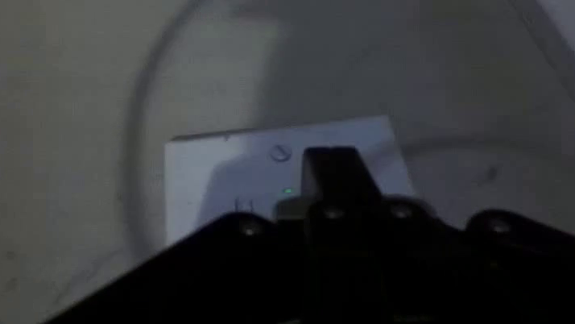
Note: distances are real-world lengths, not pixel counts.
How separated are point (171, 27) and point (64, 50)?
0.153ft

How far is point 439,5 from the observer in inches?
10.09

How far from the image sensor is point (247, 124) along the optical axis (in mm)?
214

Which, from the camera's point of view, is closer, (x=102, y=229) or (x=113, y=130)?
(x=102, y=229)

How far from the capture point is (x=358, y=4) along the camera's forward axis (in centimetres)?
25.7

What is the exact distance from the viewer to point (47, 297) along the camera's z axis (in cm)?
17.1

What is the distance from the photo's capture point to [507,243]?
4.80 inches

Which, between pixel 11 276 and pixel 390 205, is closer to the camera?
pixel 390 205

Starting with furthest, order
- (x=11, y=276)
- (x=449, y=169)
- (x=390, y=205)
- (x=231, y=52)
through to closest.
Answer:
1. (x=231, y=52)
2. (x=449, y=169)
3. (x=11, y=276)
4. (x=390, y=205)

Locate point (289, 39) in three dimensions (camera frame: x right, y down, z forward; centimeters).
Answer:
(0.1, -5.1, 24.3)

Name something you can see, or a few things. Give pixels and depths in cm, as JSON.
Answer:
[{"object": "switch", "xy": [206, 167], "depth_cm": 19.8}]

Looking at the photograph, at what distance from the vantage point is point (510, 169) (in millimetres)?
201

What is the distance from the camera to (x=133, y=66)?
0.769ft

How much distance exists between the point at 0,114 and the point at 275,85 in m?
0.11

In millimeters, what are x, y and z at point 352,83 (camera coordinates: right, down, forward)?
(24, -30, 226)

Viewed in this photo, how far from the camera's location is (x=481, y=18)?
250 millimetres

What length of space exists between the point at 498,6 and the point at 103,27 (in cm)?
16.8

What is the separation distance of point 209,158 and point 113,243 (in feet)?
0.14
